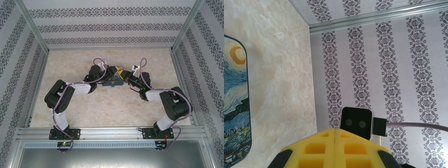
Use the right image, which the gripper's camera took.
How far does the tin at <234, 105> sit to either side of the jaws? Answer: left: 10.2 cm
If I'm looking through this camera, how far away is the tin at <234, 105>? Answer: 13.8 cm
